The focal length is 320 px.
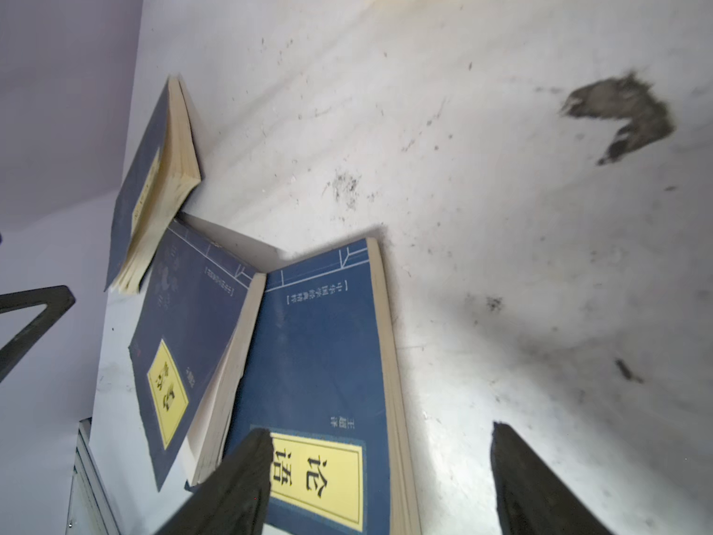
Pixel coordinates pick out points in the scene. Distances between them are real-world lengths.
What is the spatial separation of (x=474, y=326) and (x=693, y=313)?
6.5cm

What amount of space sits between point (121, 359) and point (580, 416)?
0.48 meters

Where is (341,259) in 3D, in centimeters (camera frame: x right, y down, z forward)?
(-0.7, -0.4, 15.8)

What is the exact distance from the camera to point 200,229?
0.28 metres

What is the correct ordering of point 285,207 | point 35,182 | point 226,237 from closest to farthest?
point 285,207 < point 226,237 < point 35,182

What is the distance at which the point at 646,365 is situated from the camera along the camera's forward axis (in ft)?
0.30

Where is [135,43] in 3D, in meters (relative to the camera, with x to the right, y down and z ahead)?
(-0.300, -0.286, 0.447)

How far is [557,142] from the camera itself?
0.355ft

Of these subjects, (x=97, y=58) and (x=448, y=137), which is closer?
(x=448, y=137)

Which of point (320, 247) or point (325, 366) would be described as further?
point (320, 247)

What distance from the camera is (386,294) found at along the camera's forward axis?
0.497ft

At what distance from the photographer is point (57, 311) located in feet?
0.80

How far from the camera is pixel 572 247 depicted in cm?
10.4

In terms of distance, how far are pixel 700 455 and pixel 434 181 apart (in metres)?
0.12

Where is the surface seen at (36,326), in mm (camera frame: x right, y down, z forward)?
(-220, 38, 235)

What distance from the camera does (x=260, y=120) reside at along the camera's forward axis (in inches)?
9.00

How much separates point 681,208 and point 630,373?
0.160 ft

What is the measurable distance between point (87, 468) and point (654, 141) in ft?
2.29

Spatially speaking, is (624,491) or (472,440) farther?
(472,440)

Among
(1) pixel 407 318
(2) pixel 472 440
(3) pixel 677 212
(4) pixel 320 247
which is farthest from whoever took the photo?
(4) pixel 320 247

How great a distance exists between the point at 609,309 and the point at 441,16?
0.13m

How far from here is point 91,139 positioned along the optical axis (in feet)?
1.47

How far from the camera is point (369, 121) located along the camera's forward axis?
0.538 feet
